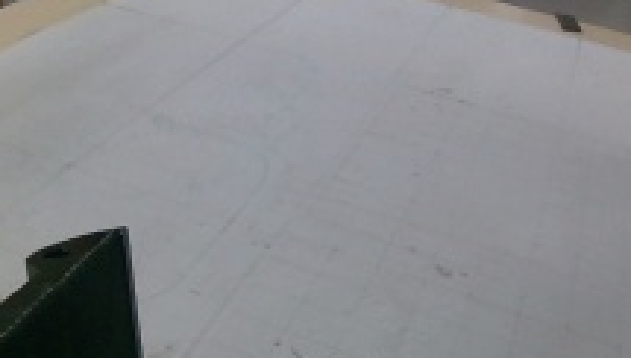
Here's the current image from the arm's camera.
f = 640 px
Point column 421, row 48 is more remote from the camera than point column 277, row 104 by 10.4 centimetres.
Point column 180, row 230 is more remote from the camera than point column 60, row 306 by 24.8 centimetres.
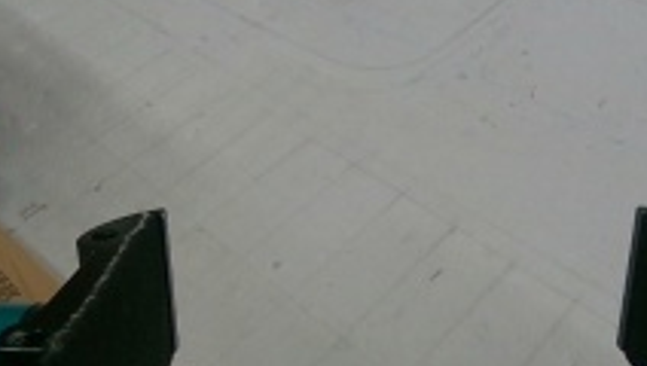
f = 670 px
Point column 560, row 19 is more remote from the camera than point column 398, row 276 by 7.0 centimetres.
